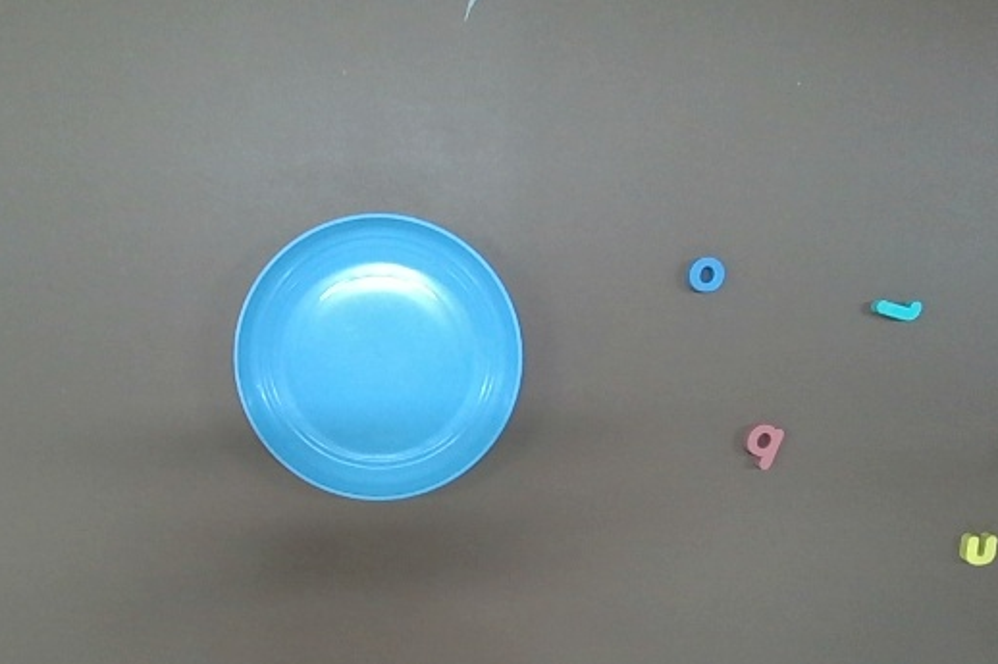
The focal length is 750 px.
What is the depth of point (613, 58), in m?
0.501
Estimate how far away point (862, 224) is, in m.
0.526
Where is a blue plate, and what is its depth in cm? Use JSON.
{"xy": [378, 339], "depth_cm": 52.6}
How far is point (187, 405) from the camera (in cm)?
53.8
